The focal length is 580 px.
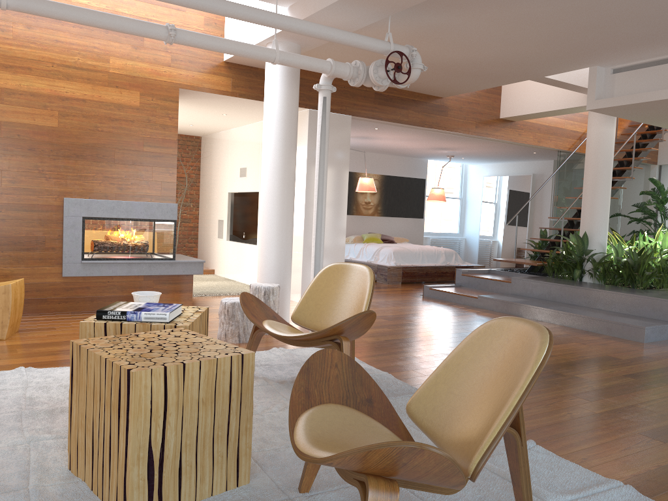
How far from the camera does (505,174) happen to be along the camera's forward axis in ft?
40.8

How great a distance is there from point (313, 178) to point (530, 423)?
4327mm

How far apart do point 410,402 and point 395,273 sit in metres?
7.19

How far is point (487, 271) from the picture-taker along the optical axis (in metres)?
8.47

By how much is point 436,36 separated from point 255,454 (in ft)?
13.5

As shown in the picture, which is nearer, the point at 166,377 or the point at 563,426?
the point at 166,377

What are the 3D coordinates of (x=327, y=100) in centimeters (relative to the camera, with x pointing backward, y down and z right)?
(-491, -127, -6)

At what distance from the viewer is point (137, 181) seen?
226 inches

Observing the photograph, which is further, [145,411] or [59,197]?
[59,197]

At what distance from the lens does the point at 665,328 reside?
5573 mm

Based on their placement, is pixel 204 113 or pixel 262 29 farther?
pixel 204 113

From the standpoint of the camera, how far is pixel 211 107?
690 centimetres

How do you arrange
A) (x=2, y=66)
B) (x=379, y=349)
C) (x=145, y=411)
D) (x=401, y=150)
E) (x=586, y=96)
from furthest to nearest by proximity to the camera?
(x=401, y=150), (x=586, y=96), (x=2, y=66), (x=379, y=349), (x=145, y=411)

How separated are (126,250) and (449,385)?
4.46 metres

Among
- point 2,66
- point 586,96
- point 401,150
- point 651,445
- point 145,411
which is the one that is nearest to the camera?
point 145,411

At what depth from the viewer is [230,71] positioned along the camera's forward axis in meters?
6.16

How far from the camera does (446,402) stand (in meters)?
2.01

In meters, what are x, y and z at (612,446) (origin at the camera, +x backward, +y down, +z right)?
(-2.80, 0.95, 1.35)

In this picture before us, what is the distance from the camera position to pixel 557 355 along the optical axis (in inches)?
185

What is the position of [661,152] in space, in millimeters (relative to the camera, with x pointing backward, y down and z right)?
(-10698, -1804, 6050)

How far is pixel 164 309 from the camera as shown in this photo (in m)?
2.77

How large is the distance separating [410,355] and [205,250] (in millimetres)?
5802

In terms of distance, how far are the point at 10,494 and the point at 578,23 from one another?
4939mm
